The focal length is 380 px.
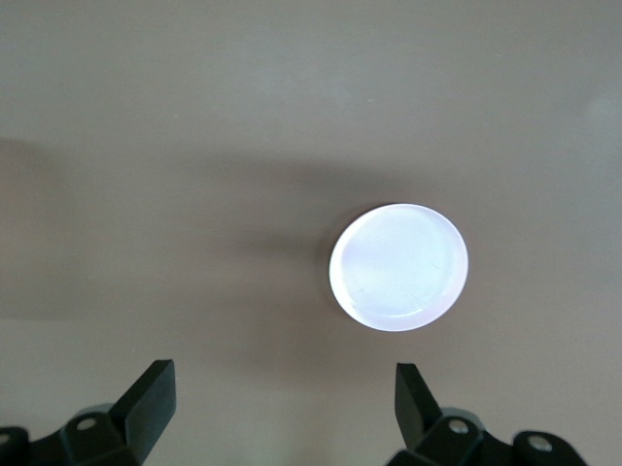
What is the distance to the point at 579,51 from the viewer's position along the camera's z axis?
0.443m

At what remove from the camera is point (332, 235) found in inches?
20.02

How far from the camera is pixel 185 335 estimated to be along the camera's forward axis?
1.811ft

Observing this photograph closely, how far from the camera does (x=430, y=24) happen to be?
434 millimetres

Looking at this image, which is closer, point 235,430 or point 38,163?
point 38,163

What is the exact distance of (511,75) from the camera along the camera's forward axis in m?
0.450

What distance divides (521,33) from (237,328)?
0.528m

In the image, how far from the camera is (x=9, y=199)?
0.493 m

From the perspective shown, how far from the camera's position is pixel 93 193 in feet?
1.611

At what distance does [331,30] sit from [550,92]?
0.277 metres

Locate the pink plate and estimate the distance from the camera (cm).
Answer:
(397, 267), 51.7 cm

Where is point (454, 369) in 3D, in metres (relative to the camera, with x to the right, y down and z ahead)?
(0.215, 0.206, 0.571)

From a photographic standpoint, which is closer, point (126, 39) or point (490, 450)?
point (490, 450)

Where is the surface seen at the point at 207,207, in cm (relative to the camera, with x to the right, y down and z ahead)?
(-14.0, -3.6, 49.7)

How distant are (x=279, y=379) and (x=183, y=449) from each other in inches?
8.40

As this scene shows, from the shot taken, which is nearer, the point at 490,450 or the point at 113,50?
the point at 490,450

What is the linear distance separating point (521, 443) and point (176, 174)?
1.542 feet

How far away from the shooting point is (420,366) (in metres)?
0.569
